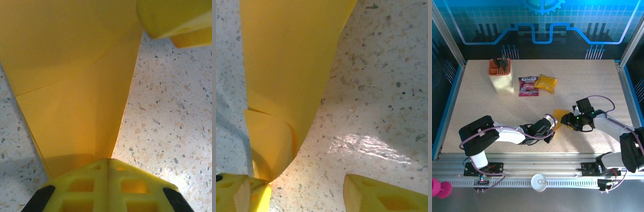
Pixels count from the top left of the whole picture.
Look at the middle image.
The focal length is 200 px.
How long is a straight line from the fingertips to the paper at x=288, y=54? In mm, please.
76
